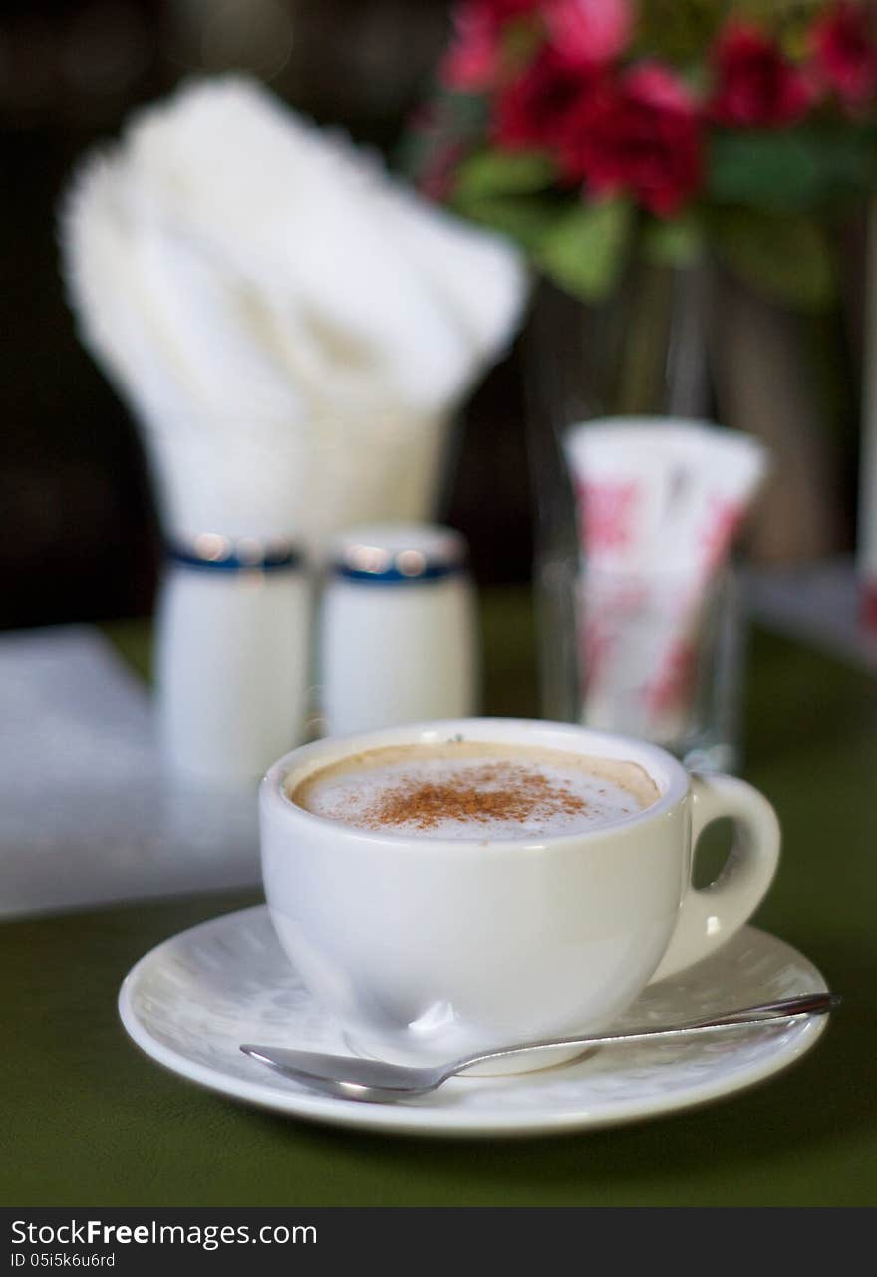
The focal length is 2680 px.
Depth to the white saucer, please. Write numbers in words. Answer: Five hundred sixty-eight millimetres
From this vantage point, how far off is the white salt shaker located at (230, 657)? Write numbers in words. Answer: Eight hundred nineteen millimetres
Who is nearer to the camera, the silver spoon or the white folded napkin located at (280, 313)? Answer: The silver spoon
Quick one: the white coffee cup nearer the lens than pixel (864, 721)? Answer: Yes
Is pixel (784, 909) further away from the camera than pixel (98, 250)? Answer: No
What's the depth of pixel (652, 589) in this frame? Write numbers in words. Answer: Eight hundred thirty millimetres
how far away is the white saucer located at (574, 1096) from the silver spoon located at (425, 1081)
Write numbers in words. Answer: Thirty-two millimetres
